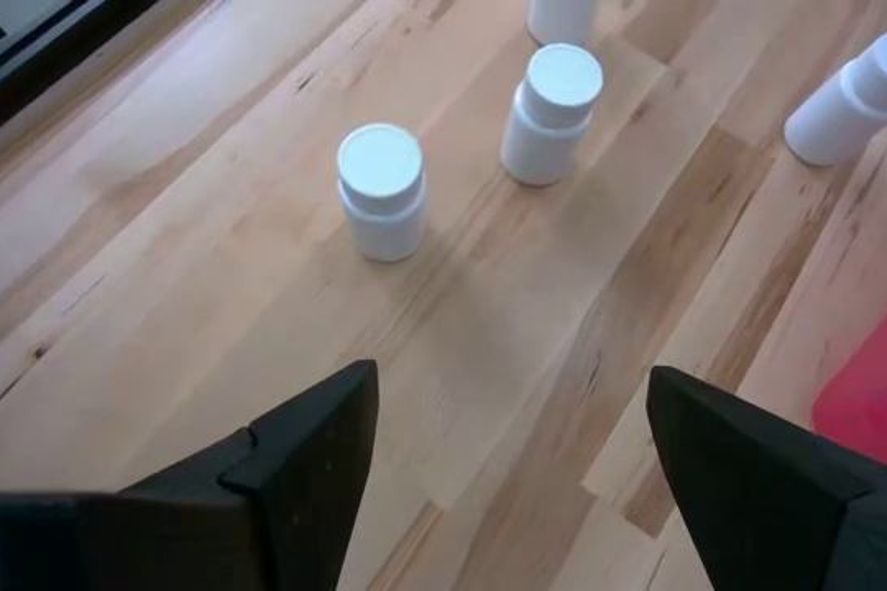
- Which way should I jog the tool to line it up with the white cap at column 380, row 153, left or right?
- left
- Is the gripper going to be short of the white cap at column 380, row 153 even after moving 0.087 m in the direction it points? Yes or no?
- yes
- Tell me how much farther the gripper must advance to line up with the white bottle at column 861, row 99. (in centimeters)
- 20 cm
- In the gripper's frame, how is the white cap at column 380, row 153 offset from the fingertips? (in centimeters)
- left by 5 cm, up by 4 cm, forward by 13 cm
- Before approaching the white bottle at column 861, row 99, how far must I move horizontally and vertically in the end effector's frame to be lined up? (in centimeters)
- right by 19 cm, up by 6 cm
